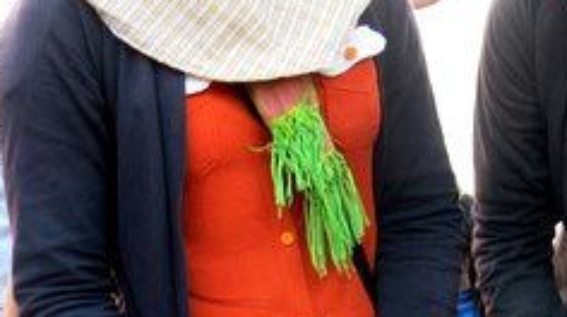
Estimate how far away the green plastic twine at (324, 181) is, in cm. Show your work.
Edges: (278, 111), (349, 268)
Real size ≈ 19.3 cm
Size in the image = √((349 - 278)² + (268 - 111)²) = 172 px
Focal length ≈ 1260 px
Distance from the camera = focal length × real size / size in the image = 1260 × 19.3 / 172 = 141.4 cm
